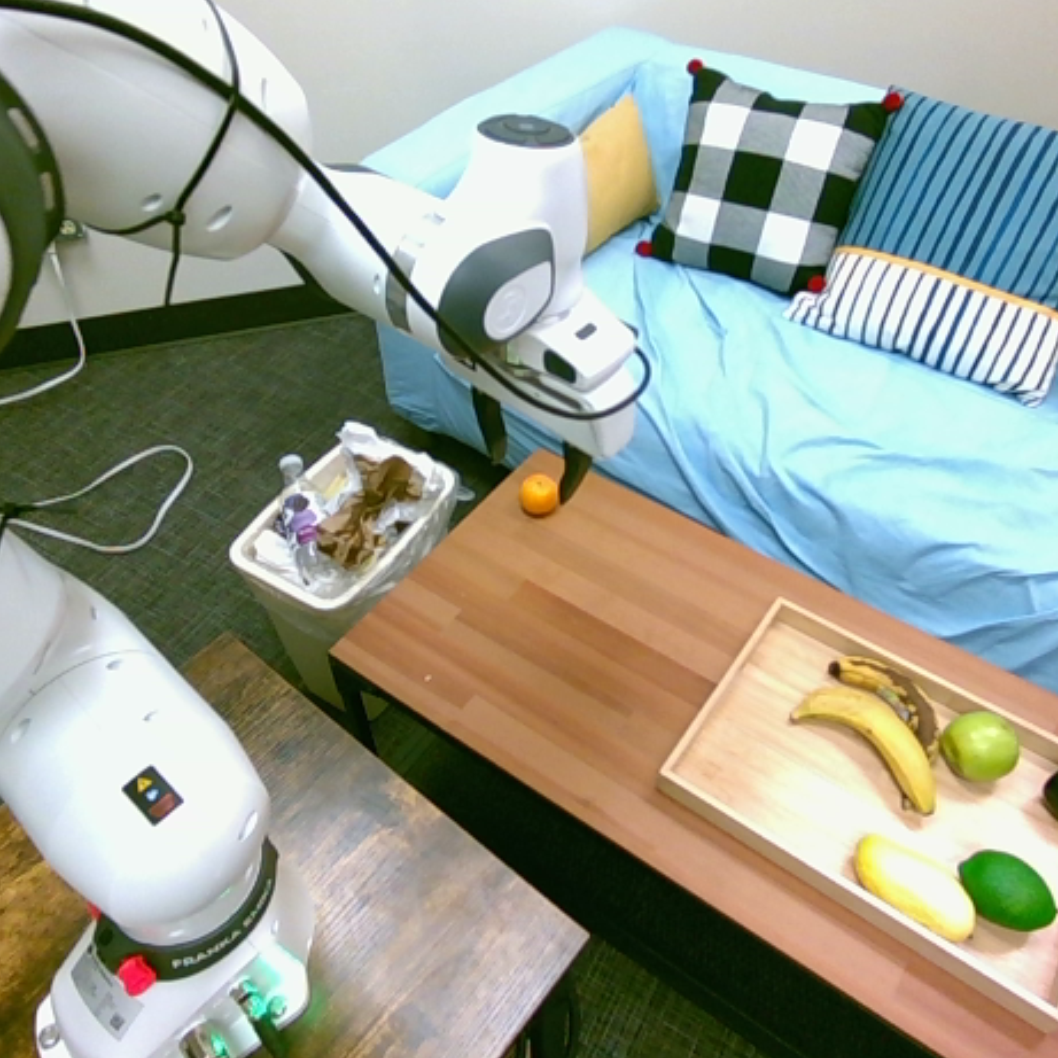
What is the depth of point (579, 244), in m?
0.697
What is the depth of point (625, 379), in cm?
76.7
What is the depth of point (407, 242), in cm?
64.0
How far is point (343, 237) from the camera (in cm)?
46.0
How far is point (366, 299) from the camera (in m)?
0.665
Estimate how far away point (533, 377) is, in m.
0.803
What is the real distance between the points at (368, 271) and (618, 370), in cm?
22.5
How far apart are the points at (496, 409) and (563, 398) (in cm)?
11.2
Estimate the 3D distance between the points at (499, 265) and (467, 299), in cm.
3.2
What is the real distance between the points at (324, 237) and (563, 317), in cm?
31.6
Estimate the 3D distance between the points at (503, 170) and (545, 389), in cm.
20.9
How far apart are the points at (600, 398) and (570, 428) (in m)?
0.063
